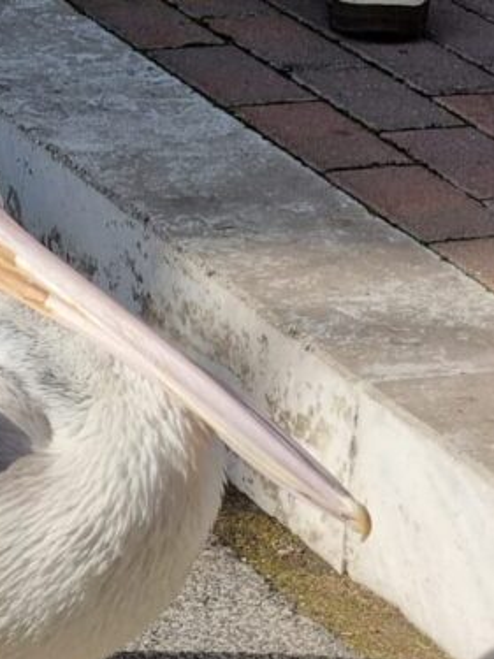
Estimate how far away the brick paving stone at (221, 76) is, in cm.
392.6
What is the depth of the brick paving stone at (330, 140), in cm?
370.1
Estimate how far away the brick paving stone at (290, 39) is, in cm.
407.8
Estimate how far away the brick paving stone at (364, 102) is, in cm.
385.0
